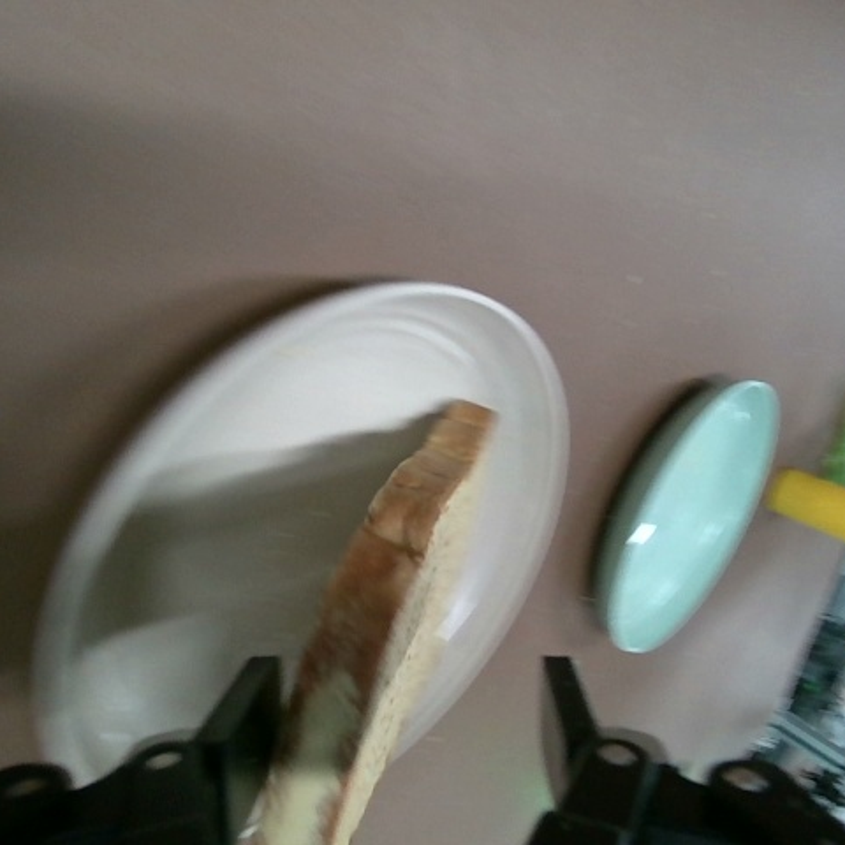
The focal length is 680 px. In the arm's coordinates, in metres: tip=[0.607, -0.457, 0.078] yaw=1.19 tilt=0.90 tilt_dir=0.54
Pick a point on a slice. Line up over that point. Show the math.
Slice: at (395, 615)
Going straight down, the gripper lands at: (238, 535)
Error right in the image ≈ -0.004 m
Error up in the image ≈ 0.030 m (measured parallel to the ground, though from here the point appears below the landing spot)
Image right, in the arm's axes = (cos(yaw), sin(yaw)) = (cos(1.19), sin(1.19)) = (0.372, 0.928)
Image up, in the arm's axes = (-sin(yaw), cos(yaw)) = (-0.928, 0.372)
Move = error right × image right + error up × image up = -0.004 × (0.372, 0.928) + 0.030 × (-0.928, 0.372) = (-0.029, 0.007) m
New position = tip + move = (0.607, -0.457) + (-0.029, 0.007) = (0.578, -0.450) m
Length of the move = √((-0.029)² + 0.007²) = 0.030 m
Already lined up (within 0.02 m)? 0.030 ≥ 0.02, so no
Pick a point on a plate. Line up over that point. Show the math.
Plate: at (238, 442)
Going straight down, the gripper lands at: (238, 535)
Error right in the image ≈ 0.007 m
Error up in the image ≈ 0.031 m
Image right, in the arm's axes = (cos(yaw), sin(yaw)) = (cos(1.19), sin(1.19)) = (0.372, 0.928)
Image up, in the arm's axes = (-sin(yaw), cos(yaw)) = (-0.928, 0.372)
Move = error right × image right + error up × image up = 0.007 × (0.372, 0.928) + 0.031 × (-0.928, 0.372) = (-0.026, 0.018) m
New position = tip + move = (0.607, -0.457) + (-0.026, 0.018) = (0.581, -0.439) m
Length of the move = √((-0.026)² + 0.018²) = 0.032 m
Already lined up (within 0.02 m)? 0.032 ≥ 0.02, so no
